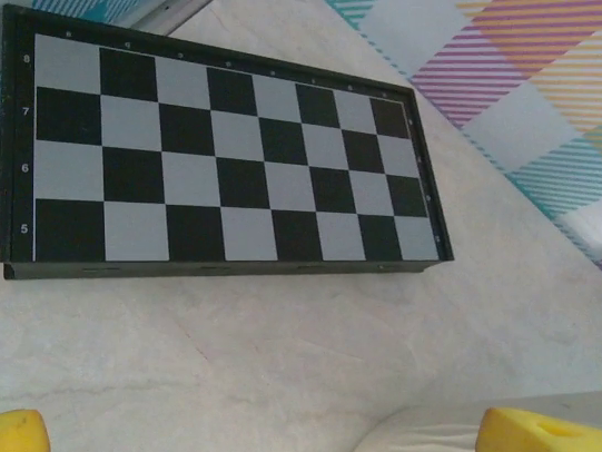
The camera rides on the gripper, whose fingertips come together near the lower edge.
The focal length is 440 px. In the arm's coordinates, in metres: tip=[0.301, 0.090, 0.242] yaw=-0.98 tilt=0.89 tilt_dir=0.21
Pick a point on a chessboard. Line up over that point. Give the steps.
Chessboard: pixel (221, 156)
Where the gripper would land: (116, 431)
Error right in the picture ≈ 0.050 m
Error up in the picture ≈ 0.191 m
Picture right, in the arm's axes = (cos(yaw), sin(yaw)) = (cos(-0.98), sin(-0.98)) = (0.557, -0.830)
Picture up, in the arm's axes = (-sin(yaw), cos(yaw)) = (0.830, 0.557)
Move = error right × picture right + error up × picture up = 0.050 × (0.557, -0.830) + 0.191 × (0.830, 0.557) = (0.186, 0.065) m
Goal = tip + move = (0.301, 0.090) + (0.186, 0.065) = (0.487, 0.155) m
Length of the move = √(0.186² + 0.065²) = 0.197 m
Lined up to begin with (within 0.02 m)? 0.197 ≥ 0.02, so no
